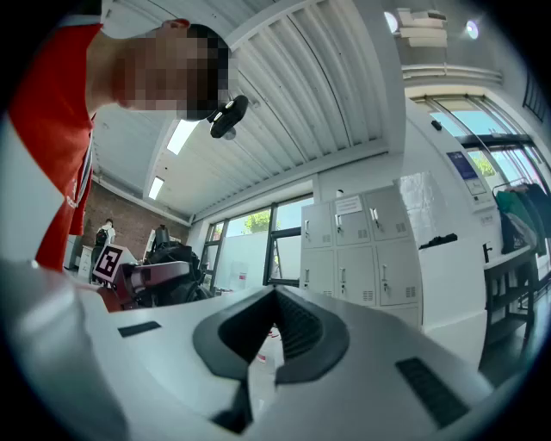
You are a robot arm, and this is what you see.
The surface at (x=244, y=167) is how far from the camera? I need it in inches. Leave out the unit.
89.2
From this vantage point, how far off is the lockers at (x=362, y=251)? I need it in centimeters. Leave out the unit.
83.9
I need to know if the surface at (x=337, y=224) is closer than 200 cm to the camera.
Yes
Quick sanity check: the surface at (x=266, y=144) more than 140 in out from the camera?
No
